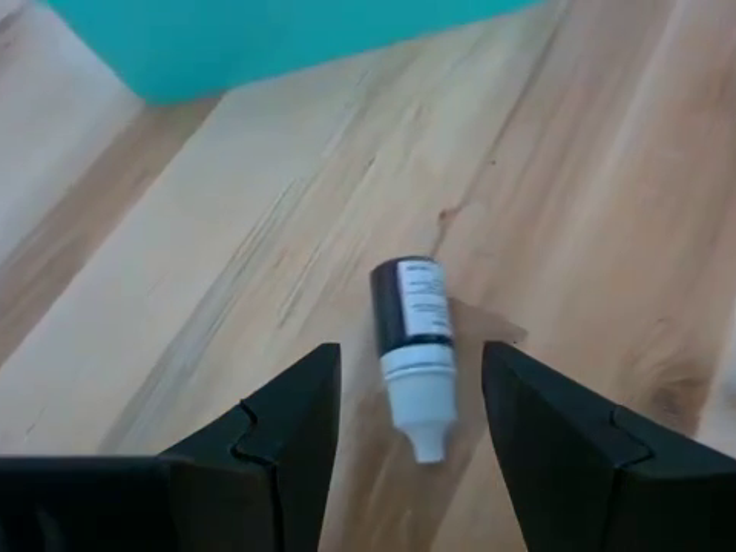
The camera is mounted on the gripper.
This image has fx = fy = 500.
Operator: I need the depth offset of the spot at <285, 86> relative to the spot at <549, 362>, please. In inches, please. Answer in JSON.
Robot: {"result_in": 2.2}
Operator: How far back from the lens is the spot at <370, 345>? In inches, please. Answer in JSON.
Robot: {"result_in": 5.3}
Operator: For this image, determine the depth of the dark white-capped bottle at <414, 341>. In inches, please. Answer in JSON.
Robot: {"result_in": 4.5}
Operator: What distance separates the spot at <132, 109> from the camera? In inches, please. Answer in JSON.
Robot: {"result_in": 7.4}
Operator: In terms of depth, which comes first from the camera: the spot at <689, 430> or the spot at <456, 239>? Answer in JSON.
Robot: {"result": "spot at <689, 430>"}
